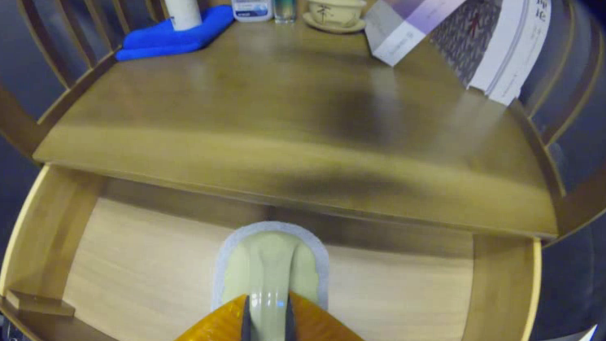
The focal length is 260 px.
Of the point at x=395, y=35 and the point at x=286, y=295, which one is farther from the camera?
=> The point at x=395, y=35
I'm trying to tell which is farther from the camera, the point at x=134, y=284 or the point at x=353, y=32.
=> The point at x=353, y=32
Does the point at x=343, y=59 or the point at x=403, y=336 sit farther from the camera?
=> The point at x=343, y=59
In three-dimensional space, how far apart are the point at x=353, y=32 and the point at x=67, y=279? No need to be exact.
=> Roughly 21 inches
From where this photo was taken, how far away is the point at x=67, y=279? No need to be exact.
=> Roughly 7 inches
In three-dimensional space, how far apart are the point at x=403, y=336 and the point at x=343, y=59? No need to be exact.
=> Roughly 13 inches
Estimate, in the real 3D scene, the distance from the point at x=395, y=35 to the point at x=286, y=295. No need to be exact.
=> Roughly 11 inches
